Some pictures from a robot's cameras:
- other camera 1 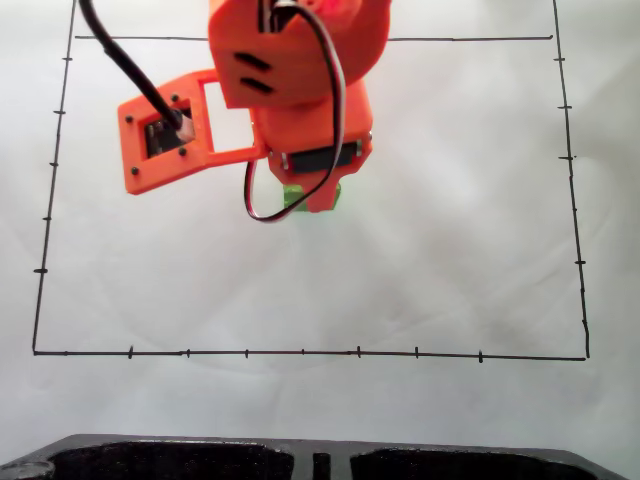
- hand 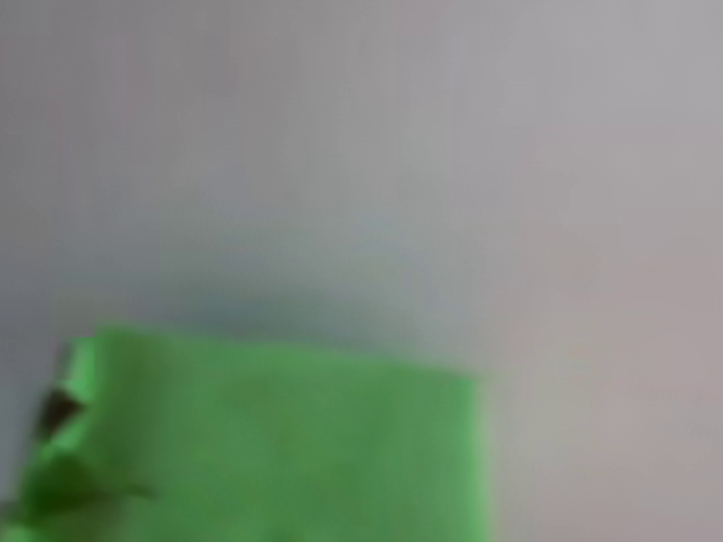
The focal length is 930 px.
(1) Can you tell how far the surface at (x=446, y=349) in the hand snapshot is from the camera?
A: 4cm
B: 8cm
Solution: B
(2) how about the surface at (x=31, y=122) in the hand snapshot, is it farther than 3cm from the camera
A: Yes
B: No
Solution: A
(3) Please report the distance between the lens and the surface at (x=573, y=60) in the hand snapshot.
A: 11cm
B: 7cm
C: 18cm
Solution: B
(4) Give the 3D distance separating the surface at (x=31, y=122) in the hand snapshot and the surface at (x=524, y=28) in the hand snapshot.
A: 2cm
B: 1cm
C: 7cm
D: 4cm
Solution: D
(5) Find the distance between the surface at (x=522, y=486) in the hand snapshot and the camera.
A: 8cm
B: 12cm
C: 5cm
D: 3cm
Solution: A
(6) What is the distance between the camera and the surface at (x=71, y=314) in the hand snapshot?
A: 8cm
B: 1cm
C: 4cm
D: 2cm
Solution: A
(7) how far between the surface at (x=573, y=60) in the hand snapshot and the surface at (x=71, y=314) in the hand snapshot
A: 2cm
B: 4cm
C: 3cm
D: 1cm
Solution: B
